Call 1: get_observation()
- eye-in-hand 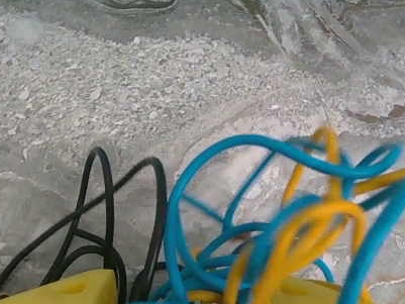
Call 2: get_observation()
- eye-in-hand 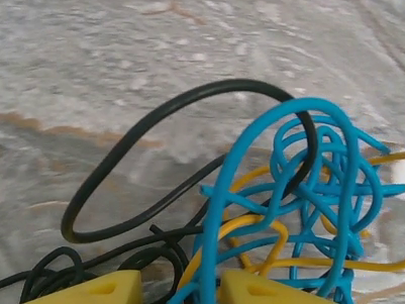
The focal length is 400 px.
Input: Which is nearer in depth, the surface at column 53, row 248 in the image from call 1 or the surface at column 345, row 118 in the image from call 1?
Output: surface at column 53, row 248 in the image from call 1
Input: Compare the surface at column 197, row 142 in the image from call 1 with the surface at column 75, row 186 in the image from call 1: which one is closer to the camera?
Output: surface at column 75, row 186 in the image from call 1
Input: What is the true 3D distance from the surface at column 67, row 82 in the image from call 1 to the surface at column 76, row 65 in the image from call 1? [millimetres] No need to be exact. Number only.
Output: 8
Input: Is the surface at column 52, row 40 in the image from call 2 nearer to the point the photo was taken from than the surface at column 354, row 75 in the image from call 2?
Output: yes
